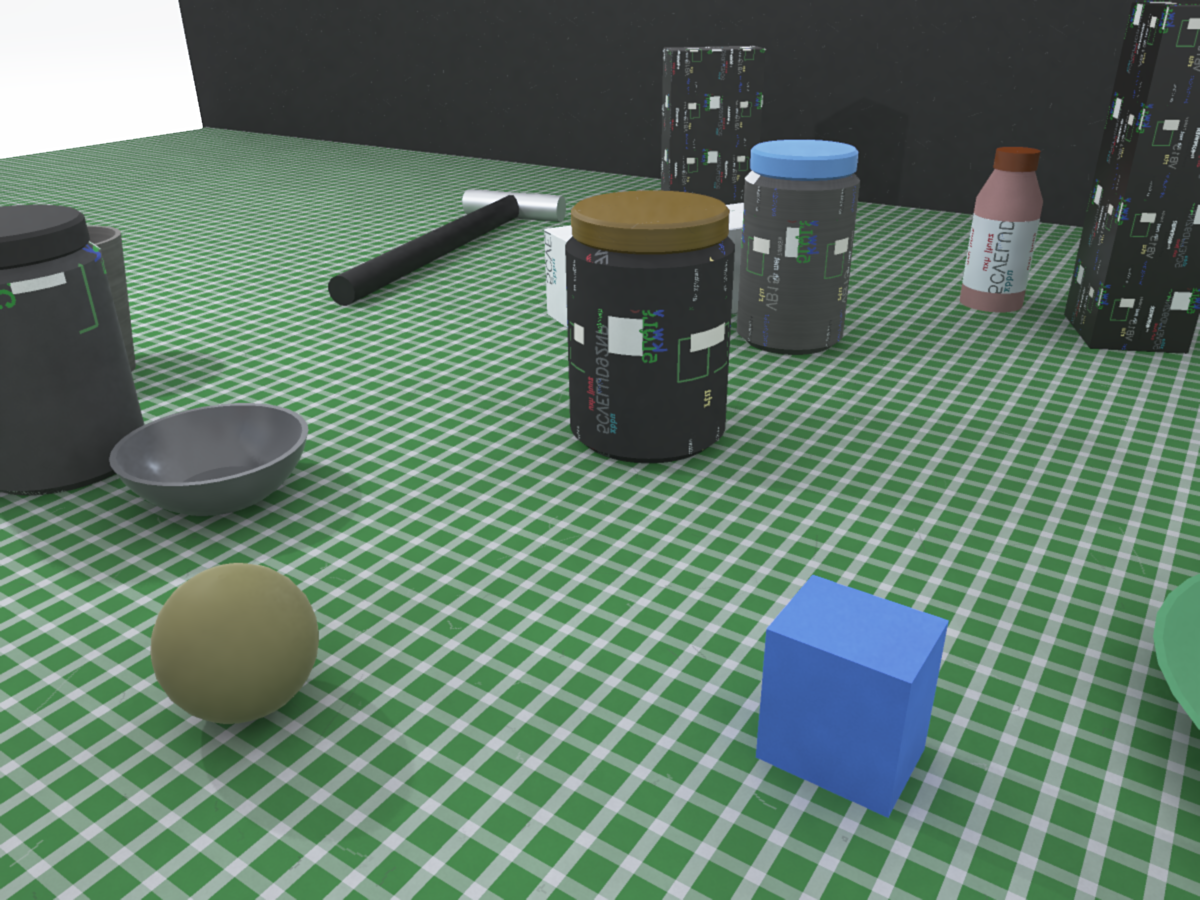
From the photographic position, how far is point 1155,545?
0.434 meters

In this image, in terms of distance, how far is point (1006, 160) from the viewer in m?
0.690

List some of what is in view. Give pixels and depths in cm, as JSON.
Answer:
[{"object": "jar", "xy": [649, 323], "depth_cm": 46.9}, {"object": "box", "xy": [1145, 193], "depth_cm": 60.6}]

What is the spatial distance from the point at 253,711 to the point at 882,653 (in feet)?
0.676

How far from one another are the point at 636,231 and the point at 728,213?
0.056m

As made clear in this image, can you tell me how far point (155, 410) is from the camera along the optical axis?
1.908 feet

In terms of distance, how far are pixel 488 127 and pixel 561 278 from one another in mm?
722

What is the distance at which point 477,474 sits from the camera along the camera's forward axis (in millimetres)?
503

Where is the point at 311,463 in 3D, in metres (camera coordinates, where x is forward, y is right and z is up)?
(0.516, -0.157, -0.007)

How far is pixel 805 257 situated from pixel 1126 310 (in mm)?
225

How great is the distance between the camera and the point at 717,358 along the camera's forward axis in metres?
0.496

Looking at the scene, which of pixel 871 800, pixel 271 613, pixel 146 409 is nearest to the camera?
pixel 871 800

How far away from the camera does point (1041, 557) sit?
426 mm

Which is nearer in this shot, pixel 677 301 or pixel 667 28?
pixel 677 301

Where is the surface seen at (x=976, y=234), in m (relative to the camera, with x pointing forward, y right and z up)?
(0.718, 0.285, 0.163)

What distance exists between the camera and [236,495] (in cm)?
44.6

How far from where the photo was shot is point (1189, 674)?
0.326m

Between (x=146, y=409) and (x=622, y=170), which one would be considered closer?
(x=146, y=409)
